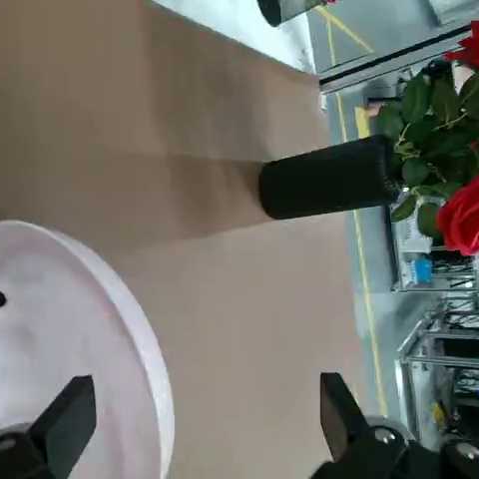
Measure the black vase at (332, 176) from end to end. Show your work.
Physical size ~ 20.1 cm
Endpoints: (258, 187), (400, 167)
Apparent size = sqrt((400 - 258)**2 + (187 - 167)**2) = 143 px
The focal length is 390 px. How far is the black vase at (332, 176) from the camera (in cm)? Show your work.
Depth = focal length * physical size / apparent size = 390 * 20.1 / 143 = 54.8 cm
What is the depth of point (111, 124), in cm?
39.1
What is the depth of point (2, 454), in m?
0.093
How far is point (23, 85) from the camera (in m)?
0.324
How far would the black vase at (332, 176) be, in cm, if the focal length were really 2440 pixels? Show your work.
Depth = focal length * physical size / apparent size = 2440 * 20.1 / 143 = 343.0 cm
